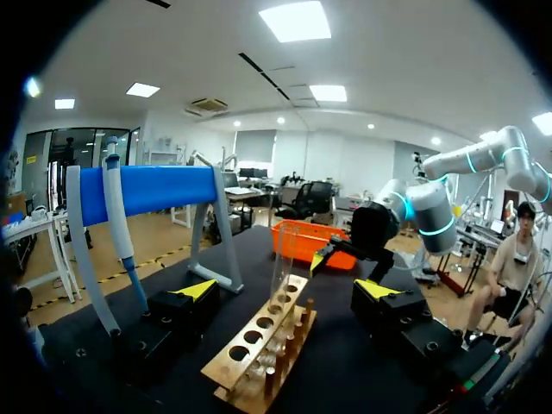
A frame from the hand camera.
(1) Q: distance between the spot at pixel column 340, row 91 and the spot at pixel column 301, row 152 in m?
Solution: 2.82 meters
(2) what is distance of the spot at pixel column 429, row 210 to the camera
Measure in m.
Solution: 0.31 meters
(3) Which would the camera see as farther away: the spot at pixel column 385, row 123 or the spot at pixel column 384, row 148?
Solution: The spot at pixel column 384, row 148
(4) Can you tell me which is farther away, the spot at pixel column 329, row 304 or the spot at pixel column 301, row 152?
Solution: The spot at pixel column 301, row 152
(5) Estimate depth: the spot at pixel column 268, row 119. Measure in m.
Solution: 4.36 meters
